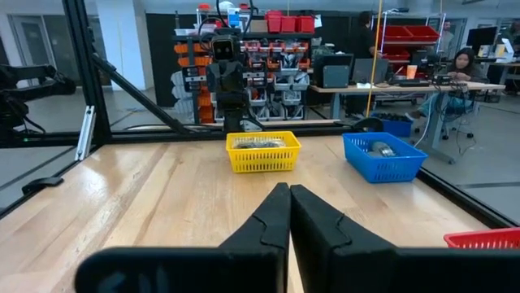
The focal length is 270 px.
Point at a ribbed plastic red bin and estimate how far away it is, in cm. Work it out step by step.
Location: (425, 33)
Opposite edges: (411, 33), (438, 34)
Size in the image = √((438 − 411)² + (34 − 33)²) = 27 px
True size ≈ 35.7 cm
Distance = focal length × true size / size in the image = 270 × 35.7 / 27 = 357.0 cm
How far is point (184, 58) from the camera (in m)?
2.227
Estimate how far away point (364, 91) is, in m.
2.047
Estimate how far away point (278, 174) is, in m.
0.544
